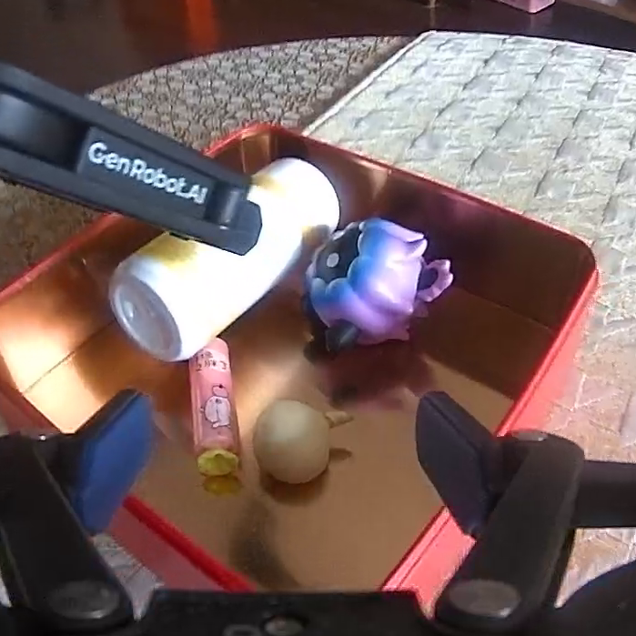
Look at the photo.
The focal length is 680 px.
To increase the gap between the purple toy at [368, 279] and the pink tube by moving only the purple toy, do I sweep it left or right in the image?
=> right
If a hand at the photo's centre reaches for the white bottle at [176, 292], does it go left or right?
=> left
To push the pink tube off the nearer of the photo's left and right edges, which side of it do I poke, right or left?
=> right
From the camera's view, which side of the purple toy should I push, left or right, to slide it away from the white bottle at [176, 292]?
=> left
